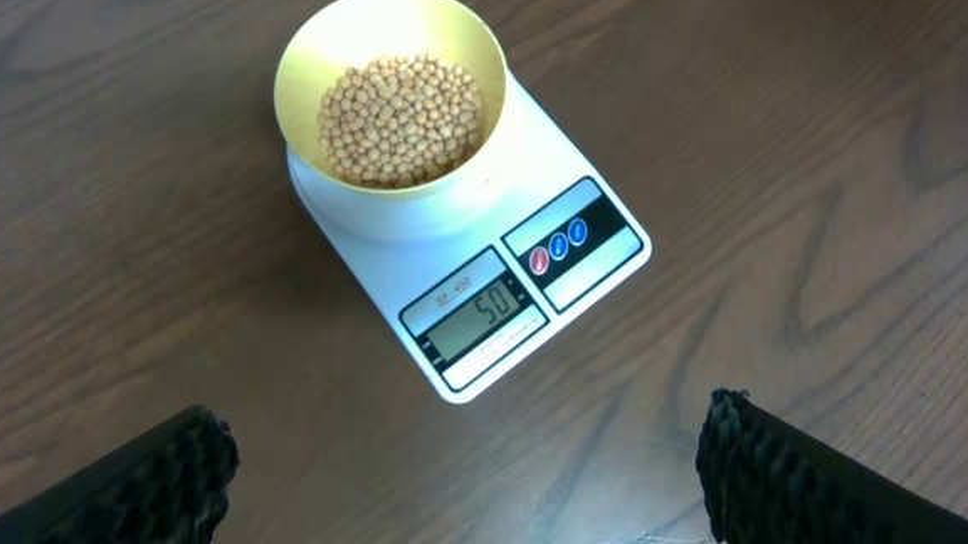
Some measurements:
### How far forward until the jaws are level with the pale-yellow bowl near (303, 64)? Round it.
23 centimetres

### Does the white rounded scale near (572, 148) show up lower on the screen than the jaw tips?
Nope

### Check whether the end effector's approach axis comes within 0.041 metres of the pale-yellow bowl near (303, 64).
Nope

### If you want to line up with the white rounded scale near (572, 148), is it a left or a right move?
Right

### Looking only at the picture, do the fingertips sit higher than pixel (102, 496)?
Yep

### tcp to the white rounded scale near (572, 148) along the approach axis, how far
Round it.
25 centimetres

